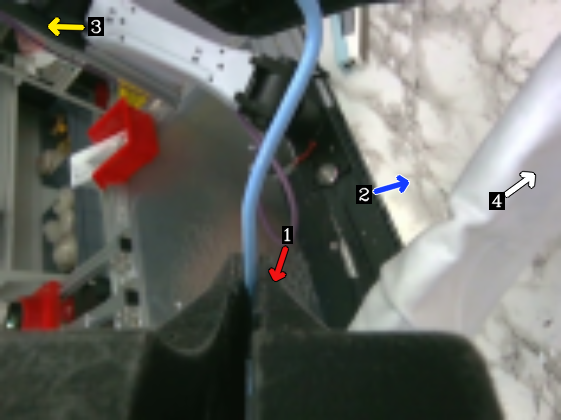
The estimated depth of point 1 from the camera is 110 mm.
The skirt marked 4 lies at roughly 170 mm from the camera.
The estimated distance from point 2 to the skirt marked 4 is 303 mm.
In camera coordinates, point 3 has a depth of 413 mm.
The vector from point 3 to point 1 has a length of 457 mm.
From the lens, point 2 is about 470 mm away.
